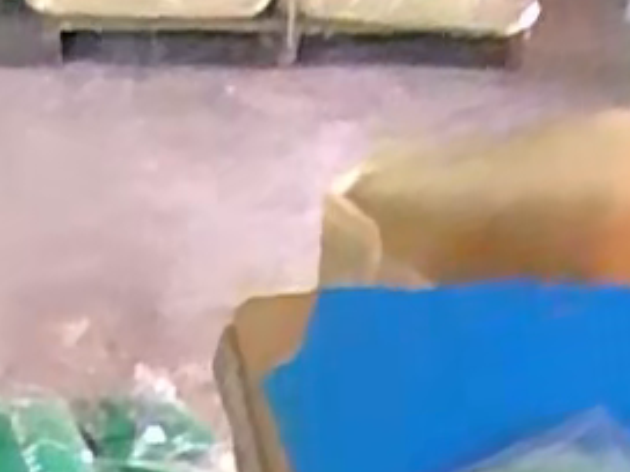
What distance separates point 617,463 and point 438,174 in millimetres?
464

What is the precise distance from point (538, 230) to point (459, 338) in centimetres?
38.8

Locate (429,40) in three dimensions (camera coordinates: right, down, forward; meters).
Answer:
(0.210, -0.359, 2.488)

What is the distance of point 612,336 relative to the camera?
0.800 metres

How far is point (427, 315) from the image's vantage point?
782 millimetres

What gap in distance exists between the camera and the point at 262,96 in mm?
2386

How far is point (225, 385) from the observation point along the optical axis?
2.324 ft

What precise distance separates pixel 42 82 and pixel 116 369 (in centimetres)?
56.4

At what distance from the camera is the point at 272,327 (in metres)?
0.687

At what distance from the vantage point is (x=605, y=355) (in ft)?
2.660

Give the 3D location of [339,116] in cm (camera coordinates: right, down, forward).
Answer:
(4.1, -20.5, 232.0)

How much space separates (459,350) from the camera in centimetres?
81.3

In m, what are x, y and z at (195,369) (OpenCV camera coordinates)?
(-0.176, 0.196, 1.956)

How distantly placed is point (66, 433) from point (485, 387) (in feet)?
2.694

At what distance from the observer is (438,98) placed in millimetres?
2345

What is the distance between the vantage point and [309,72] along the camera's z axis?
2349mm
